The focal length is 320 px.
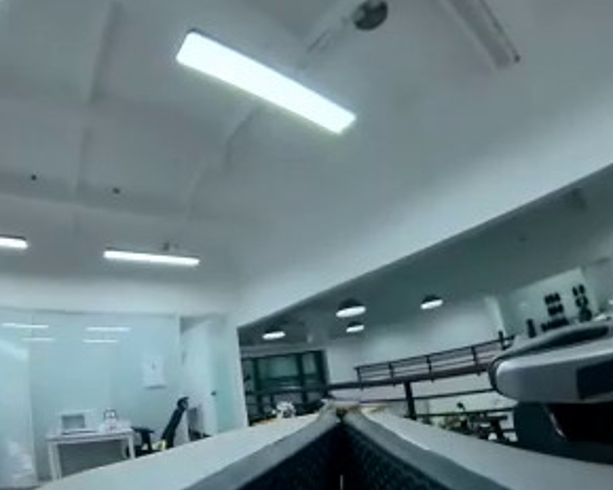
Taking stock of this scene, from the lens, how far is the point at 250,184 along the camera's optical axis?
422.0 centimetres

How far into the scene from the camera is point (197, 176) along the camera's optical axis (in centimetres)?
391.5

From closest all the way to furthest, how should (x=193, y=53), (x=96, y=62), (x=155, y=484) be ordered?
1. (x=155, y=484)
2. (x=193, y=53)
3. (x=96, y=62)

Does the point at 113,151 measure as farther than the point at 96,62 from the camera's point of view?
Yes

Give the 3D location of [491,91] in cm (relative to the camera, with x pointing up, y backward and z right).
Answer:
(140.0, -245.7, 164.2)

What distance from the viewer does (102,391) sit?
3.845 metres

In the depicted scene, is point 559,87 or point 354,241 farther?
point 354,241

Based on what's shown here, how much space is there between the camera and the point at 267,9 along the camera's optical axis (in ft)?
6.949

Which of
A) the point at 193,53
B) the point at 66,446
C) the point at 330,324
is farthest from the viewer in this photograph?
the point at 330,324

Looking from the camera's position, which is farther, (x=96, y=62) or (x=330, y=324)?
(x=330, y=324)

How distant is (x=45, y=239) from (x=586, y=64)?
22.323 ft

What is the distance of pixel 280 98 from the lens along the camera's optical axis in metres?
1.895

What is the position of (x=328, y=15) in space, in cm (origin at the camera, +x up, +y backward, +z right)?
(177.6, -216.8, 14.9)

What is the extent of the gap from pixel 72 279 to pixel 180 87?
11.311ft

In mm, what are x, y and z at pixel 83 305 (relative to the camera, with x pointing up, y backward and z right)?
(-872, -4219, -3328)

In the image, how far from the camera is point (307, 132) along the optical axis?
11.257ft

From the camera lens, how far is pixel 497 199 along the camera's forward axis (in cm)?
239.9

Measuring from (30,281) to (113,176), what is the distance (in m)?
2.108

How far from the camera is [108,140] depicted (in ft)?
10.400

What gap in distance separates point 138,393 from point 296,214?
350.2 centimetres

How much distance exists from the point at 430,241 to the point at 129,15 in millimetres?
3178

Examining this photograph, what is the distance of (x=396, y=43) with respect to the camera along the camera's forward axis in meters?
2.417

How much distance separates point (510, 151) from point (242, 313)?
15.495ft
